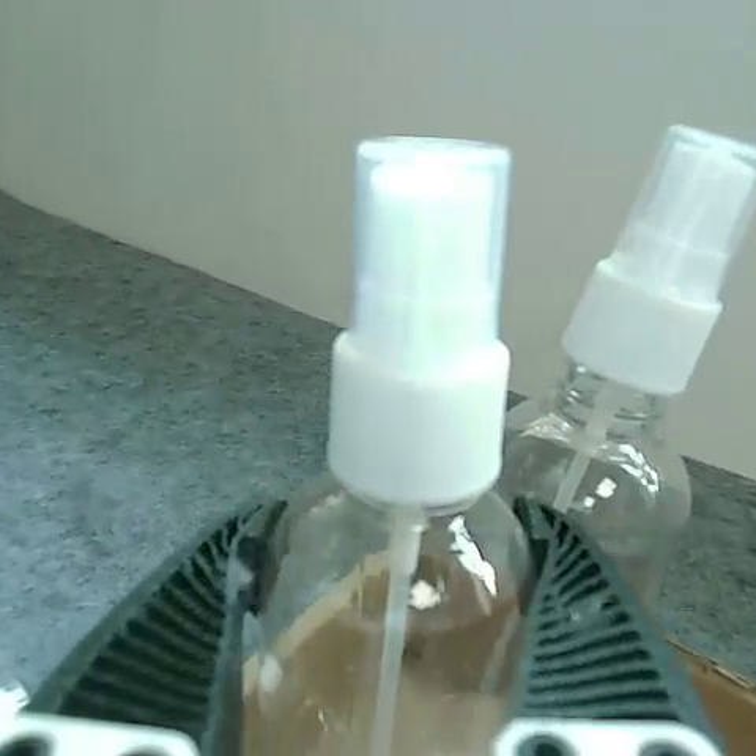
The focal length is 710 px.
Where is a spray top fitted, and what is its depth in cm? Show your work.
Pixel: (646, 314)
Edges: (622, 233), (722, 280)
Span in the image = sqrt((722 - 622)**2 + (280 - 233)**2) = 110 px
Actual span ~ 1.6 cm
Depth = focal length * actual span / span in the image = 710 * 1.6 / 110 = 10.3 cm
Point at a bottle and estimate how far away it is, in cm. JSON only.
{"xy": [588, 452], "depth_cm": 11.9}
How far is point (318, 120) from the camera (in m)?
0.35
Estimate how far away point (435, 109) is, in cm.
32.0
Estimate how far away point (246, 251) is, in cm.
40.7
